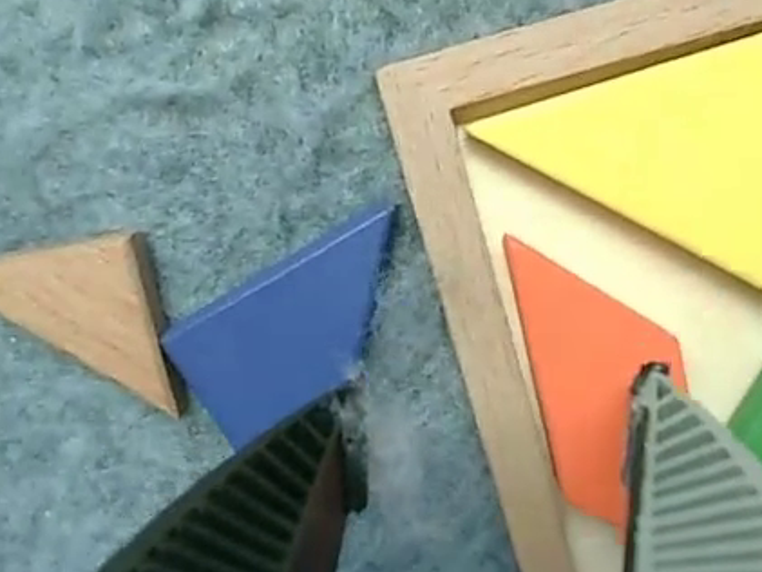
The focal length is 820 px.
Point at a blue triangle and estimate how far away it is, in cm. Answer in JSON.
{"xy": [288, 328], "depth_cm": 13.8}
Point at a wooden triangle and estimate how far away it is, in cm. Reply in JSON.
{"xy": [78, 312], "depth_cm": 13.8}
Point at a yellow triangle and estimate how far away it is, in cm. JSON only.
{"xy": [757, 149], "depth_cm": 13.3}
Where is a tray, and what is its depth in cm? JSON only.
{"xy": [422, 196], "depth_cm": 13.4}
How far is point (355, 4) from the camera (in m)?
0.138
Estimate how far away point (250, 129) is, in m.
0.141
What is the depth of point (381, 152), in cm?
14.2
